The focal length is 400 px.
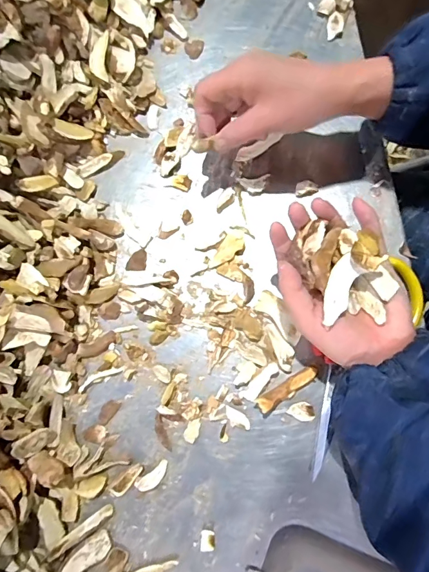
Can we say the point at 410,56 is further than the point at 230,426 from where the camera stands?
No

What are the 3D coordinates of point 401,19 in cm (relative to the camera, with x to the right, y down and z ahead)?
(40.5, -57.8, 87.7)

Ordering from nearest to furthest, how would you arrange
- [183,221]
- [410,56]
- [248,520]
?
[410,56], [248,520], [183,221]

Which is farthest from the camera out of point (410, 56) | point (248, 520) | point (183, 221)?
point (183, 221)

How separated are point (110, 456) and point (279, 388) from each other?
16.3 cm

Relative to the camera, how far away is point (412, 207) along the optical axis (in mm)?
428

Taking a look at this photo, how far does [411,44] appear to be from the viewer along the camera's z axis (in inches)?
11.76

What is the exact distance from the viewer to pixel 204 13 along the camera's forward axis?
0.45 meters

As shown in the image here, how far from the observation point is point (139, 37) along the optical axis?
17.20 inches

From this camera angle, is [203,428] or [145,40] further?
[145,40]

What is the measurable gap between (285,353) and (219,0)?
1.285 feet

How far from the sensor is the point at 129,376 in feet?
1.23

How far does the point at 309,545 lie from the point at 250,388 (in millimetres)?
138

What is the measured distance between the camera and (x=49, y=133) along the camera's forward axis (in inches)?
15.50

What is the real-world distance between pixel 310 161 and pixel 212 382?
0.768ft

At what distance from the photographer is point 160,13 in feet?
1.44

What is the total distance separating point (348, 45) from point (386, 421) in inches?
14.94

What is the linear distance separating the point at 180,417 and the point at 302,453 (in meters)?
0.11

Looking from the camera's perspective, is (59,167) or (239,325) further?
(59,167)

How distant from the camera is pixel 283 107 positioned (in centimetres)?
31.8

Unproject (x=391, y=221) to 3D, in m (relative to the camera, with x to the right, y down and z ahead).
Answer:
(0.168, -0.061, 0.384)

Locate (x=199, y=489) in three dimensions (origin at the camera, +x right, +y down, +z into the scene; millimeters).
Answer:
(-13, 178, 353)

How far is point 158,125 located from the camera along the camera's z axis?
0.42m
